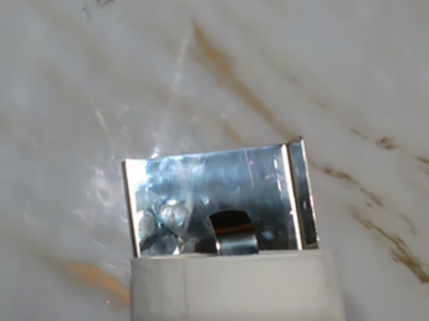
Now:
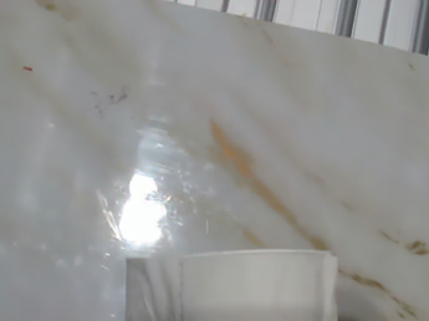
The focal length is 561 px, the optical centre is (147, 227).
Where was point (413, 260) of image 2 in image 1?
[381, 155]
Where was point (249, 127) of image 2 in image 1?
[229, 30]
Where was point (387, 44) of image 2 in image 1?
out of view
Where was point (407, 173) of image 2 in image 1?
[377, 74]
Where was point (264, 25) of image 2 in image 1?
out of view
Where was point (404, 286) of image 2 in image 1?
[372, 179]
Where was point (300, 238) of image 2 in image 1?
[276, 134]
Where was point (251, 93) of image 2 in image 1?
out of view
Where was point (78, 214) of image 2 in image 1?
[69, 110]
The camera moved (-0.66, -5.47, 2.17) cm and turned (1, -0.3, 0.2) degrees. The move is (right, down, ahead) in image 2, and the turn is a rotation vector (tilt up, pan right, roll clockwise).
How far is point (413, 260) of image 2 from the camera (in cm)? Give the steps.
In image 1: (381, 155)
Lens distortion: small
Without the rotation = (381, 155) rotated by (-1, 0.3, -0.2) degrees = (384, 164)
Shift in y = 164 - 260 = -96 px
Pixels from centre = 164 - 227 = -63 px
Depth = (focal length · move down - pixels from centre · move ahead) / shift = (561 · (-5.47) - (-63) · 2.17) / (-96) = (-3068.67 - (-136.71)) / (-96) = -2931.96 / (-96) = 30.5 cm
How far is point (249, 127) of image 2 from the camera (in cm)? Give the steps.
In image 1: (229, 30)
Lens distortion: small
Without the rotation = (229, 30) rotated by (-1, 0.3, -0.2) degrees = (231, 40)
Shift in y = 40 - 127 = -87 px
Pixels from centre = 40 - 227 = -187 px
Depth = (focal length · move down - pixels from centre · move ahead) / shift = (561 · (-5.47) - (-187) · 2.17) / (-87) = (-3068.67 - (-405.79)) / (-87) = -2662.88 / (-87) = 30.6 cm
